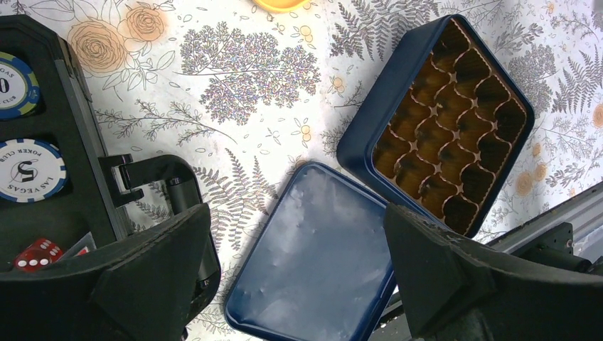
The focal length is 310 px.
Operator: Quick one: lateral offset from the jaws to the blue box at 434,138 in inches? Count right as positive.
Robot: 5.8
Operator: How far sideways must you move the gripper to be aligned with the blue lid at 313,288 in inches? Use signs: + is right.
Robot: 0.5
Operator: What is the remaining forward travel for the fingers to reach the blue lid at 313,288 in inches?
Robot: 1.5
Operator: gripper pushed 3.7 inches where it points... still short of the blue box at 434,138? (yes/no)
Robot: Yes.
